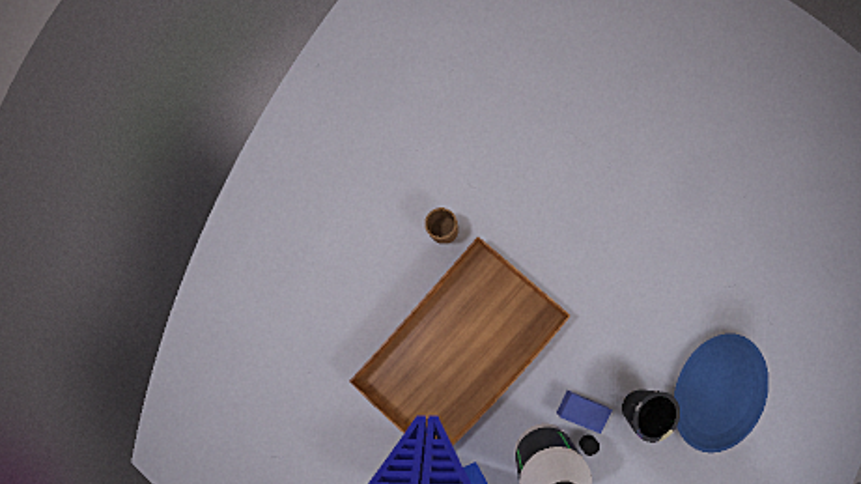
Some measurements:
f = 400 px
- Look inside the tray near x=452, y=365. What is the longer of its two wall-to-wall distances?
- approximately 18.8 cm
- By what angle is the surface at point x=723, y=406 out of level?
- approximately 0 degrees
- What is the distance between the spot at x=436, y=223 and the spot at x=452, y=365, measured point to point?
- approximately 14.7 cm
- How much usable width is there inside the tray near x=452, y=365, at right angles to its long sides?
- approximately 11.4 cm
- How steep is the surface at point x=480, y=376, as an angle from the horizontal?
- approximately 0 degrees
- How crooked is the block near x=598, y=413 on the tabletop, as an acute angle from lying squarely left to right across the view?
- approximately 26 degrees
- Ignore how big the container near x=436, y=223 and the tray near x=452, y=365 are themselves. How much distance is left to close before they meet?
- approximately 2.0 cm
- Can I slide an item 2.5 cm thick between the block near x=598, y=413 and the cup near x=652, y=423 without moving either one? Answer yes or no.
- no
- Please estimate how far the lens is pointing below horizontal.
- approximately 76 degrees
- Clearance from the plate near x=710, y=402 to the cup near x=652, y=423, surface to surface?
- approximately 1.9 cm
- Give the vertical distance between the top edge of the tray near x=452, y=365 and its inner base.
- approximately 2.6 cm
